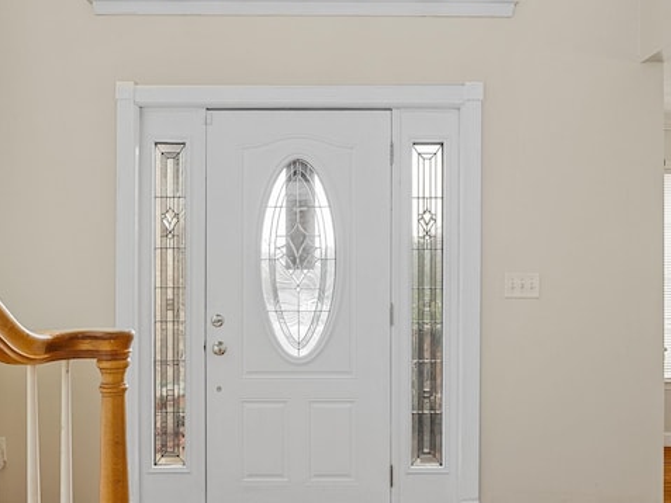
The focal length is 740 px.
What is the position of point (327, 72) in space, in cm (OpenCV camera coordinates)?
(-4, -85, 357)

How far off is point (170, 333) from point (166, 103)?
110cm

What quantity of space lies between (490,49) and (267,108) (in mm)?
1097

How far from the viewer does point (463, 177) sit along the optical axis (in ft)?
11.8

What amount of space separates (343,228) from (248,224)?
0.46 m

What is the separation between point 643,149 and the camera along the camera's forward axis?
3.68 m

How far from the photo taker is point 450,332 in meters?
3.62

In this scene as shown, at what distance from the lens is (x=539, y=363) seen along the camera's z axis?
361 centimetres

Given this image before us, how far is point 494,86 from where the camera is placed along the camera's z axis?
11.9 ft

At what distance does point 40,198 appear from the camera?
347 centimetres

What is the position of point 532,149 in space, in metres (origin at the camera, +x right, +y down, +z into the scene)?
(0.94, -0.49, 3.63)

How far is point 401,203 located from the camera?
3616mm

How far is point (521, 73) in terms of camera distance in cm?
364

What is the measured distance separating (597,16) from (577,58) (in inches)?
8.8

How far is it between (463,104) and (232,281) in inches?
54.5

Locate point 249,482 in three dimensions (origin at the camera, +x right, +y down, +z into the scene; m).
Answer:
(-0.42, 1.12, 3.54)

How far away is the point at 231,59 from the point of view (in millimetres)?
3545

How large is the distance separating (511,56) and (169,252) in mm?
1888
